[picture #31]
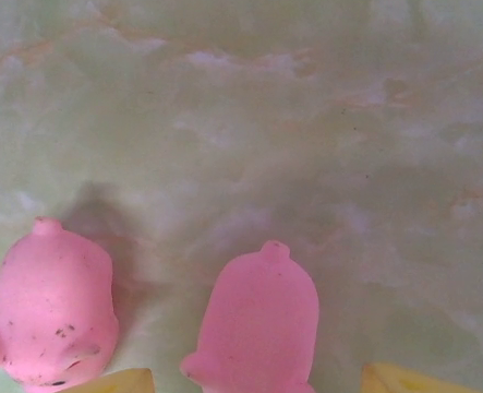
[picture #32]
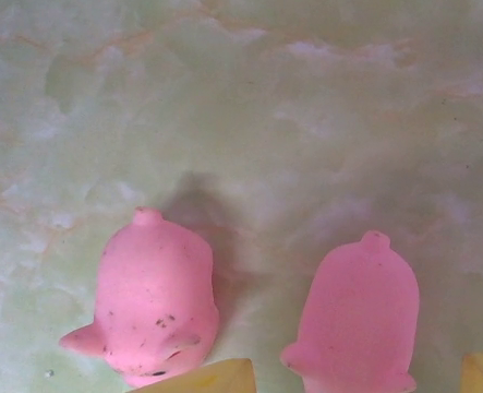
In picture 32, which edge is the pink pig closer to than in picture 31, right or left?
right

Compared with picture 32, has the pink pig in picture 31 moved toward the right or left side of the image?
left

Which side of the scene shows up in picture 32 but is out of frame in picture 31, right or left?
left

